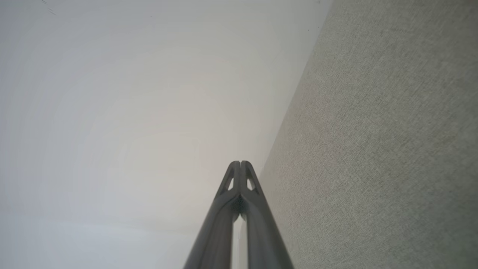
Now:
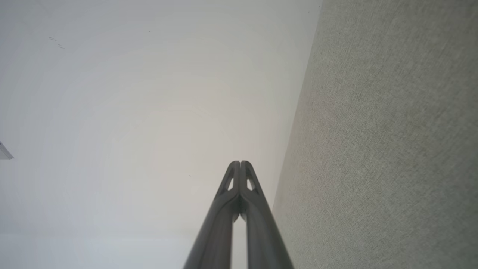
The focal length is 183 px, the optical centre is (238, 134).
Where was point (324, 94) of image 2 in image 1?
[312, 109]
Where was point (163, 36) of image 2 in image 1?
[165, 25]
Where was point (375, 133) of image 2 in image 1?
[352, 150]
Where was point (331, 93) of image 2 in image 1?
[318, 110]
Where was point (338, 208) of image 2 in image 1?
[311, 213]
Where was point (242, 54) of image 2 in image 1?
[241, 58]
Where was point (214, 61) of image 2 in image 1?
[212, 59]
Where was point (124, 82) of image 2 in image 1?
[117, 63]
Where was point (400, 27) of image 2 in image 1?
[386, 65]
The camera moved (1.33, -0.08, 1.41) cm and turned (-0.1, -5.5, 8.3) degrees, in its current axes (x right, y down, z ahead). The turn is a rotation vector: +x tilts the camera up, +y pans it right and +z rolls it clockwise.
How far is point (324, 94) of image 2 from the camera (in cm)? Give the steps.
In image 1: (312, 109)
Lens distortion: small
Corrected for the turn = (312, 109) rotated by (0.1, 5.5, -8.3) degrees = (329, 95)
Disparity in x = 329 − 324 = 5 px, too small to triangulate
Estimated depth ≈ 25.5 cm
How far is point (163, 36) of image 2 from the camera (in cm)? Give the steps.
In image 1: (165, 25)
Lens distortion: small
Corrected for the turn = (165, 25) rotated by (0.1, 5.5, -8.3) degrees = (170, 39)
Disparity in x = 170 − 163 = 7 px, too small to triangulate
Estimated depth ≈ 47.8 cm
